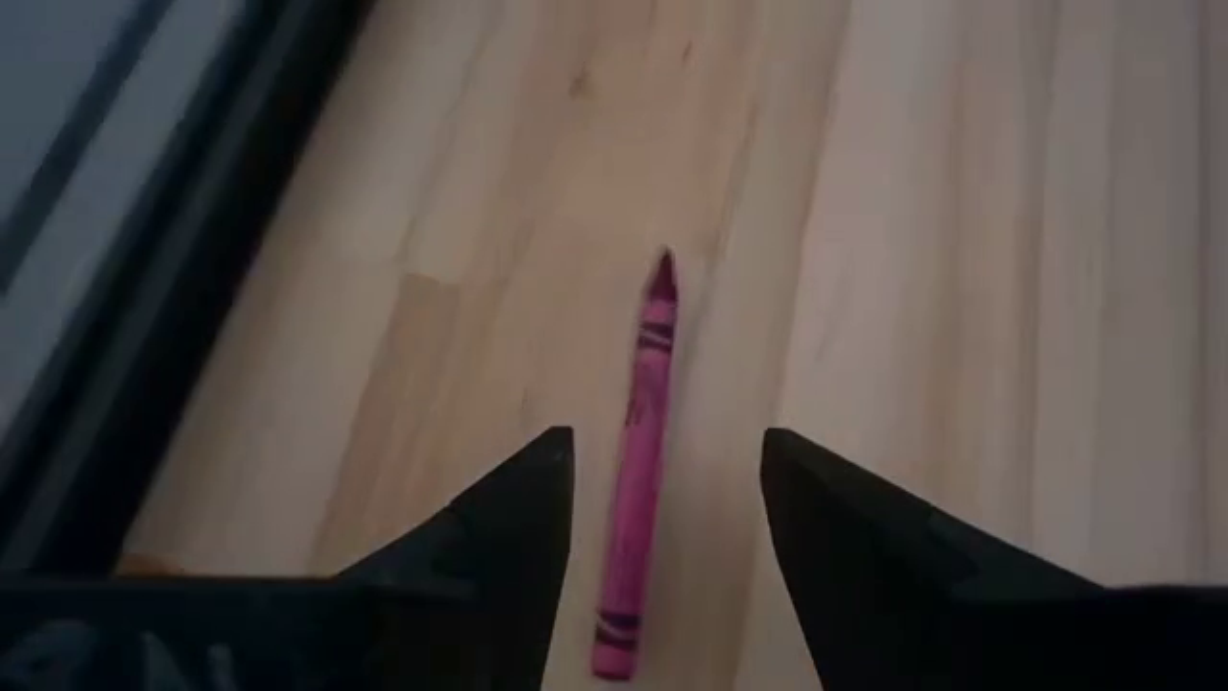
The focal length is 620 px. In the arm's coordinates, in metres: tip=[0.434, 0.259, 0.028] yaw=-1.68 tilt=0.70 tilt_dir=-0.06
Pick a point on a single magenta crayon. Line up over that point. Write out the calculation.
Single magenta crayon: at (637, 452)
Spot straight below the gripper: (671, 482)
Error right in the image ≈ -0.007 m
Error up in the image ≈ 0.006 m
Image right, in the arm's axes = (cos(yaw), sin(yaw)) = (cos(-1.68), sin(-1.68)) = (-0.109, -0.994)
Image up, in the arm's axes = (-sin(yaw), cos(yaw)) = (0.994, -0.109)
Move = error right × image right + error up × image up = -0.007 × (-0.109, -0.994) + 0.006 × (0.994, -0.109) = (0.007, 0.006) m
Target = tip + move = (0.434, 0.259) + (0.007, 0.006) = (0.441, 0.265) m
Length of the move = √(0.007² + 0.006²) = 0.009 m
Lined up before moving (within 0.02 m)? 0.009 < 0.02, so yes
